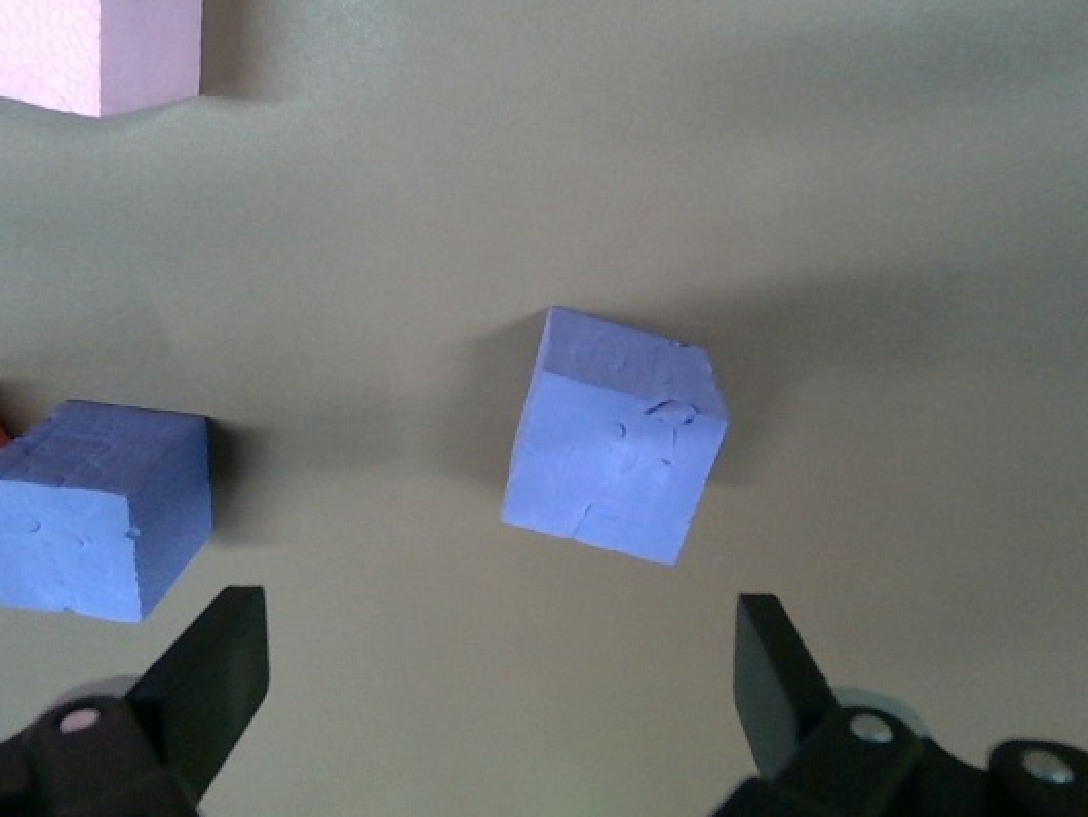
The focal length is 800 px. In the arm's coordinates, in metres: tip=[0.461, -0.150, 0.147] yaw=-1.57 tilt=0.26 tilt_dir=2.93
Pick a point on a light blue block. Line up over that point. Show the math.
Light blue block: at (625, 417)
Where the gripper would land: (535, 428)
Error right in the picture ≈ 0.028 m
Error up in the picture ≈ 0.004 m
Picture right, in the arm's axes = (cos(yaw), sin(yaw)) = (cos(-1.57), sin(-1.57)) = (0.001, -1.000)
Picture up, in the arm's axes = (-sin(yaw), cos(yaw)) = (1.000, 0.001)
Move = error right × picture right + error up × picture up = 0.028 × (0.001, -1.000) + 0.004 × (1.000, 0.001) = (0.004, -0.028) m
Goal = tip + move = (0.461, -0.150) + (0.004, -0.028) = (0.465, -0.178) m
Length of the move = √(0.004² + (-0.028)²) = 0.028 m
Lined up before moving (within 0.02 m)? 0.028 ≥ 0.02, so no
